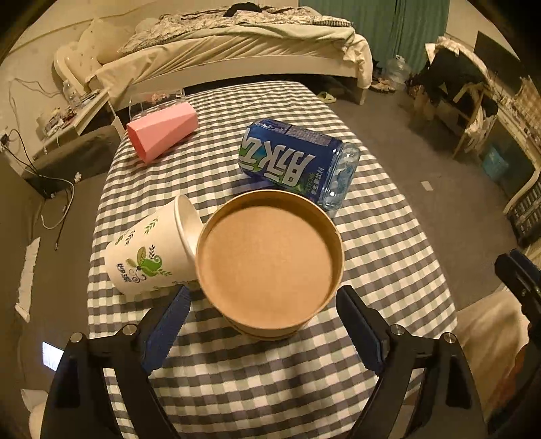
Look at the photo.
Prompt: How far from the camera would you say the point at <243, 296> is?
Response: 9.4 cm

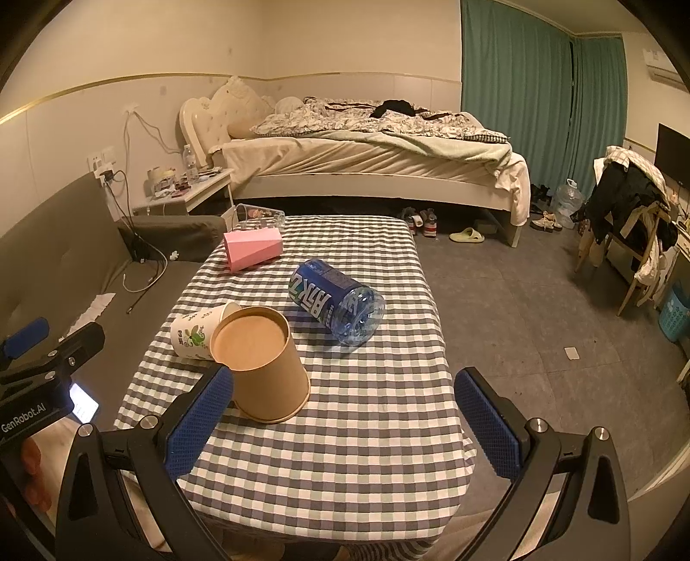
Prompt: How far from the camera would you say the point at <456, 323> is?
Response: 102.4 cm

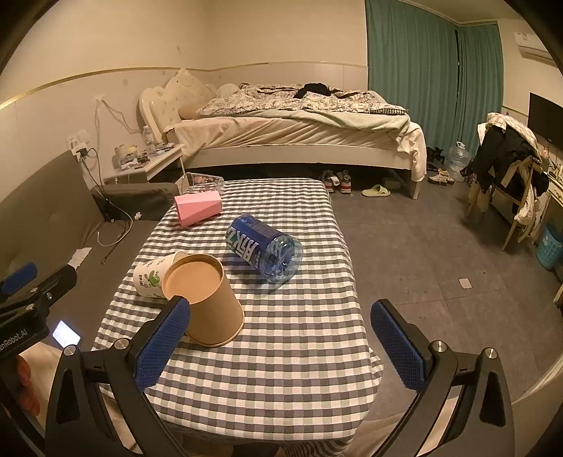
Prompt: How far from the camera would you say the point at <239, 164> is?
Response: 162.1 cm

